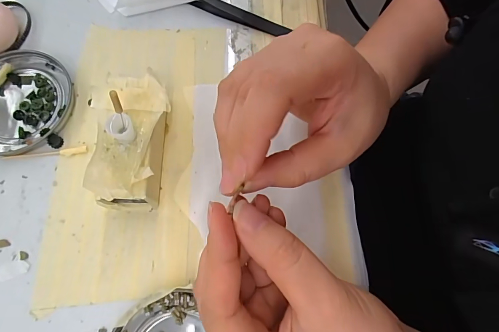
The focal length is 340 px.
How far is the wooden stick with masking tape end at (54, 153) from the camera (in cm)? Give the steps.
Edge pixels: (5, 159), (87, 147)
Physical size: about 5.7 cm
Size in pixels = sqrt((87 - 5)^2 + (159 - 147)^2) = 83 px
Depth = focal length * physical size / size in pixels = 340 * 5.7 / 83 = 23.3 cm
